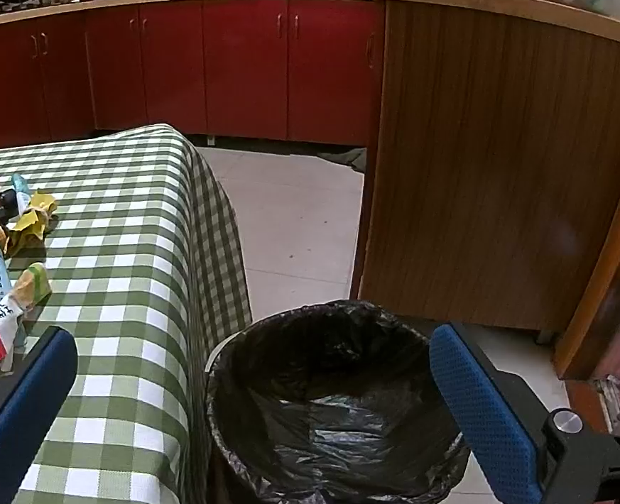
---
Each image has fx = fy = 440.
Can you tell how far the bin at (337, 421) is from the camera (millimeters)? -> 403
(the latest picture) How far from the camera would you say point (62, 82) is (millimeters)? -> 1692
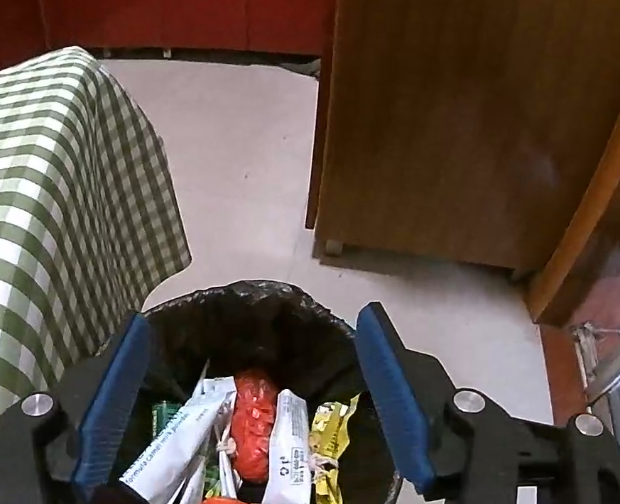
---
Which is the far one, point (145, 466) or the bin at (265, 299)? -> bin at (265, 299)
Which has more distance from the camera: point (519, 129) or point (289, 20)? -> point (289, 20)
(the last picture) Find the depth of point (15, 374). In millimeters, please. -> 163
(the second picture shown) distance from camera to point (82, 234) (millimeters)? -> 303
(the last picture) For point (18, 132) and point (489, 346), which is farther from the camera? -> point (489, 346)
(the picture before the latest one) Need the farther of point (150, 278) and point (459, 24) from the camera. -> point (459, 24)
